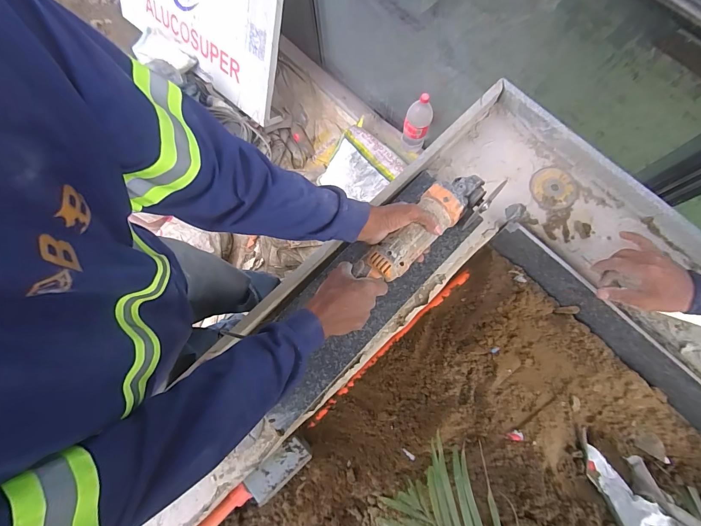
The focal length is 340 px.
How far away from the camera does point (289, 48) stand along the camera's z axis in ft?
5.017

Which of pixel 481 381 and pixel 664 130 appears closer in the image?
pixel 481 381

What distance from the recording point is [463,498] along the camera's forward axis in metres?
0.442

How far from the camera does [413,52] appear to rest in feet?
4.530

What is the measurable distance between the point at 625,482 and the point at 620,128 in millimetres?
1439

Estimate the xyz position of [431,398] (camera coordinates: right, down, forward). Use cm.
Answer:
(15.4, 25.8, 64.5)

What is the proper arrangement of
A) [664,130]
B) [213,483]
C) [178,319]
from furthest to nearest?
[664,130], [213,483], [178,319]

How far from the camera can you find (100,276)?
0.275 meters

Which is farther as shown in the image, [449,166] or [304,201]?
[449,166]

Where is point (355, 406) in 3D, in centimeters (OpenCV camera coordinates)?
(1.0, 27.6, 65.2)

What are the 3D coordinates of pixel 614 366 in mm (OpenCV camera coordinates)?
(489, 192, 627)

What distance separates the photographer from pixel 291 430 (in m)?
0.580

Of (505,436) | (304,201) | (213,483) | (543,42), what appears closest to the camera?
(304,201)

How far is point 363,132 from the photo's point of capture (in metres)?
1.366

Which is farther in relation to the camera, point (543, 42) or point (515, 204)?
point (543, 42)

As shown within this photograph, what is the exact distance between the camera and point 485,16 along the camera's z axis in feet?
5.077

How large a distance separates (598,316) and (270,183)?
60.2cm

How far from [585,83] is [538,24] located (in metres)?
0.350

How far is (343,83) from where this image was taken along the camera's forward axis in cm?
159.1

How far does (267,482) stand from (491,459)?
1.307 ft

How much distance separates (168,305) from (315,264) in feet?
0.797

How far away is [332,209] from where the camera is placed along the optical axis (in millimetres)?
474

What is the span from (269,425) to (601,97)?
1.850m
